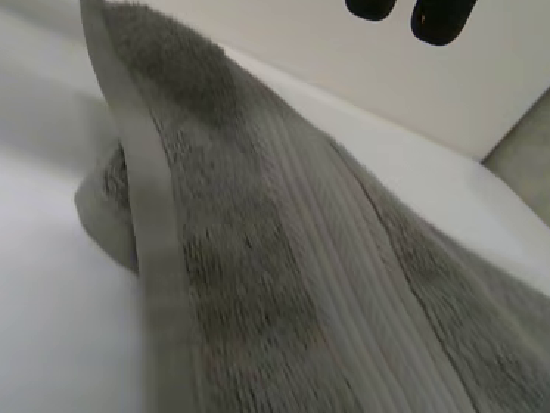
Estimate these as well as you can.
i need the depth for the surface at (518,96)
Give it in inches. Somewhere near 32.8 inches.
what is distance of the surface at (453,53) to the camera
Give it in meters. Depth: 0.748 meters.
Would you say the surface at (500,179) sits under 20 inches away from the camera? No.
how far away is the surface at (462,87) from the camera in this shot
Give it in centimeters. Depth: 79.0 centimeters.
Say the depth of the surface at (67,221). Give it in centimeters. The camera is 30.1 centimeters from the surface at (67,221).
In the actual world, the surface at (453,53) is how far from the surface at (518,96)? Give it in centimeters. Approximately 14.5 centimeters.
